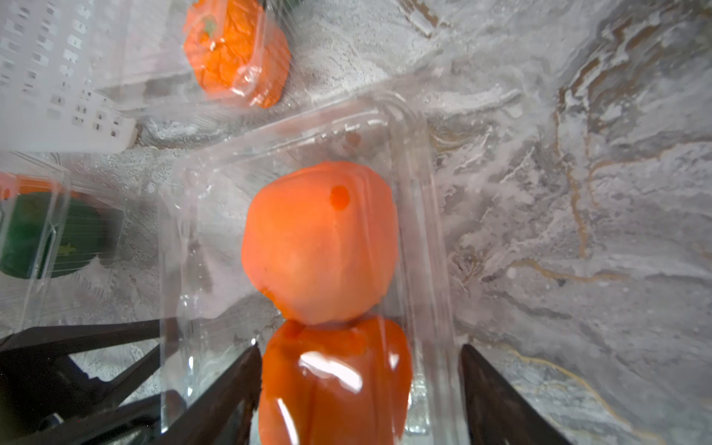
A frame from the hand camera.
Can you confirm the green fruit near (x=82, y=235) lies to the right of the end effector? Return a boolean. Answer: False
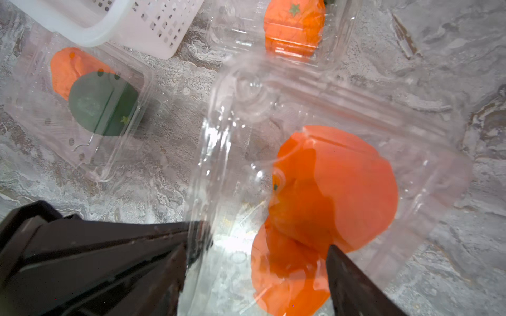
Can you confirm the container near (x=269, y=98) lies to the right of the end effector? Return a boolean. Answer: True
